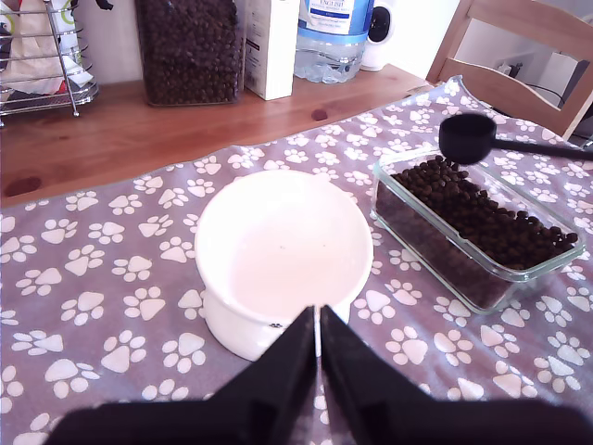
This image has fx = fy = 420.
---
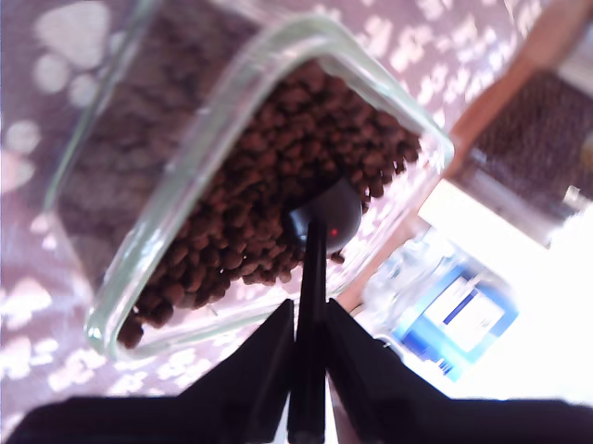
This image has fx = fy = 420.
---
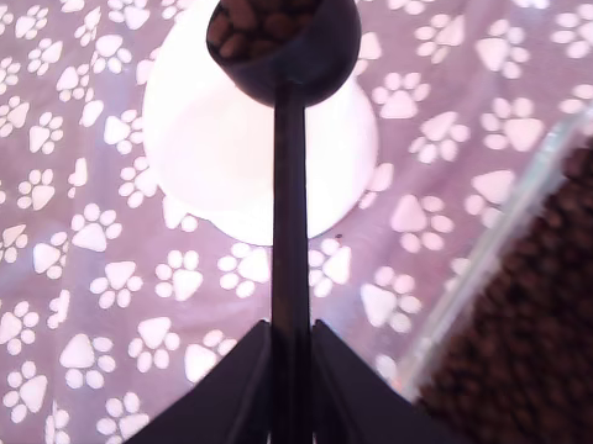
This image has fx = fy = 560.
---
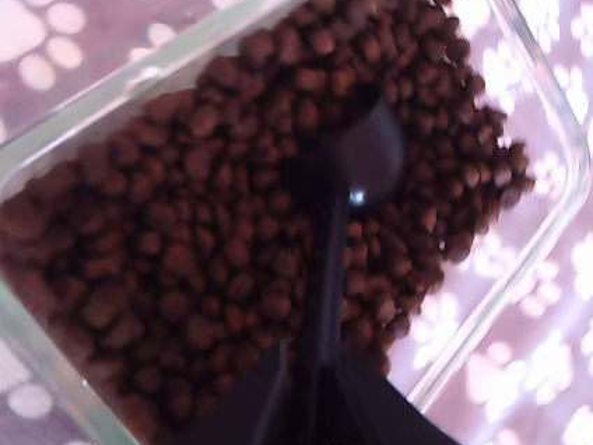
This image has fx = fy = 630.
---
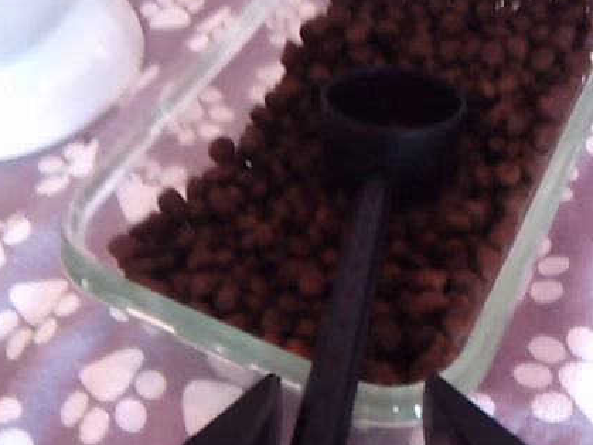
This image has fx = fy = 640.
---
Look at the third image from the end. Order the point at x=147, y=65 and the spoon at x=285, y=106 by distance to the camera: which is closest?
Depth-wise, of the point at x=147, y=65 and the spoon at x=285, y=106, the nearer is the spoon at x=285, y=106.
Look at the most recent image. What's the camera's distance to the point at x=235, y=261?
The camera is separated from the point at x=235, y=261 by 19.5 centimeters.
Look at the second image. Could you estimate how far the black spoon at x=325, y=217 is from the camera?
The distance between the camera and the black spoon at x=325, y=217 comes out to 18.4 centimeters.
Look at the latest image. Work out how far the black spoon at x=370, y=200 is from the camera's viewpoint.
Relative to the camera, the black spoon at x=370, y=200 sits at a depth of 17.4 centimeters.
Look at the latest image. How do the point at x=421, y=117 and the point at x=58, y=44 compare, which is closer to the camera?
In the depth comparison of the point at x=421, y=117 and the point at x=58, y=44, the closer one is the point at x=421, y=117.
